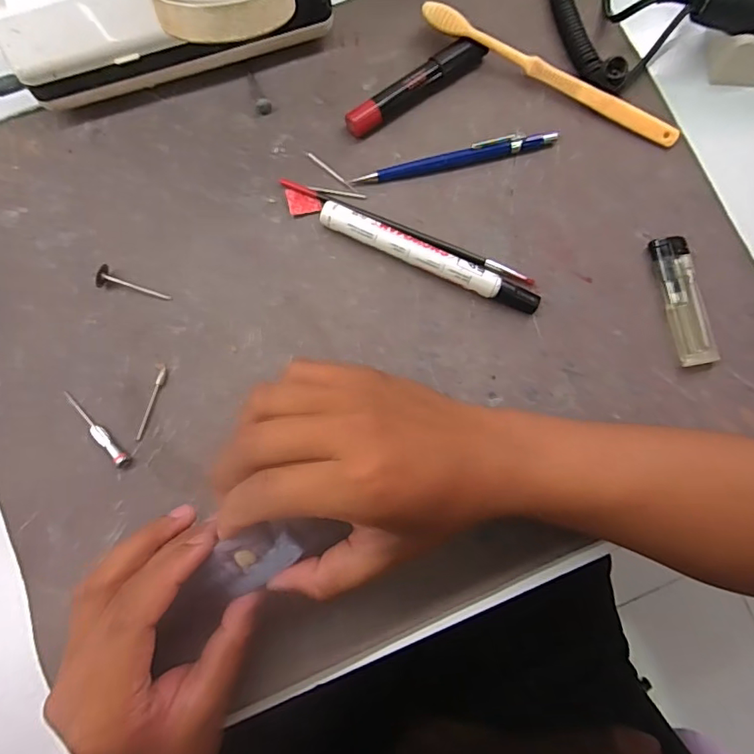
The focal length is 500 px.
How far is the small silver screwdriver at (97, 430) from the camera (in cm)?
29.7
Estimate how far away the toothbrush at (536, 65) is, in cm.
32.7
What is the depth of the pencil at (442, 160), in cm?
32.6
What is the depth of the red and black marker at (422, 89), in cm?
33.1
